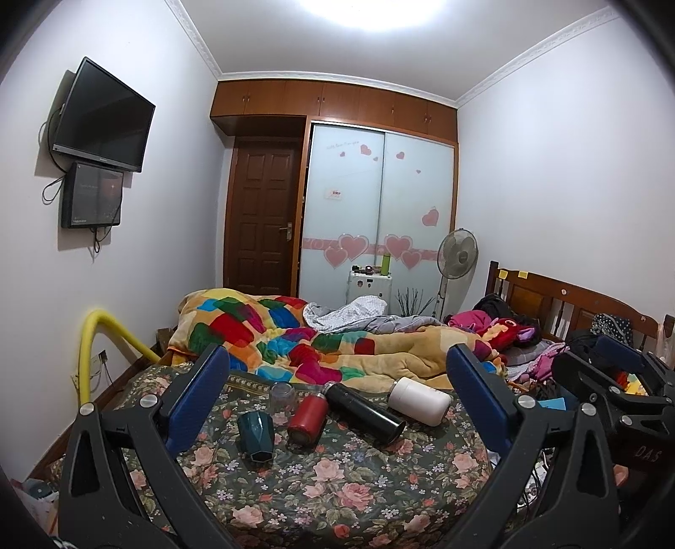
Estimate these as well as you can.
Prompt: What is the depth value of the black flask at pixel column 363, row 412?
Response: 48cm

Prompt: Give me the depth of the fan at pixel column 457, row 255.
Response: 195cm

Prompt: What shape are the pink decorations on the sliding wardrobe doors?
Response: They are heart-shaped.

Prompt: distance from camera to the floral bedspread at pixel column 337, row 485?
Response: 34cm

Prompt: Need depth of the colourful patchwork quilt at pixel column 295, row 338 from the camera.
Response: 107cm

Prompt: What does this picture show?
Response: A bedroom seen from between gripper jaws, with several bottles and cups lying on a floral cloth in front of a messy bed, a wardrobe, a fan and a wall-mounted TV.

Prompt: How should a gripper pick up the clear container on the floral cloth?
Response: Gently, around its sides.

